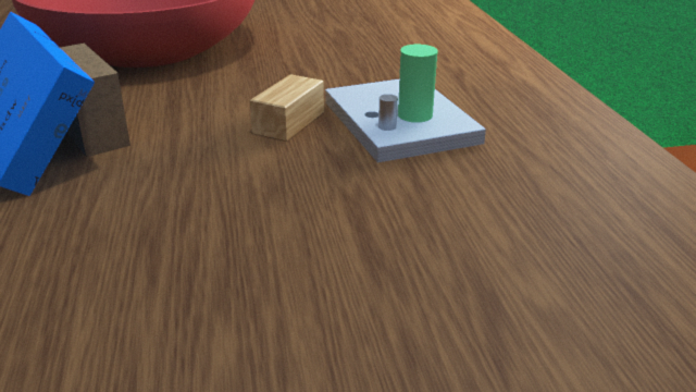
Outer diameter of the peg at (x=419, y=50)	28 mm
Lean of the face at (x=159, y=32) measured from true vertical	21 deg
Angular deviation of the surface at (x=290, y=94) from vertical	89 deg
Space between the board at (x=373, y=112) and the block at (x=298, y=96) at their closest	8 mm
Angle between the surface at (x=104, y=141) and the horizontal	90 deg
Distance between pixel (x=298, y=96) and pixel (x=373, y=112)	63 mm
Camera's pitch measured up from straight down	59 deg
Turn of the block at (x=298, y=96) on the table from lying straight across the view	64 deg
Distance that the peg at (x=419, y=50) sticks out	54 mm
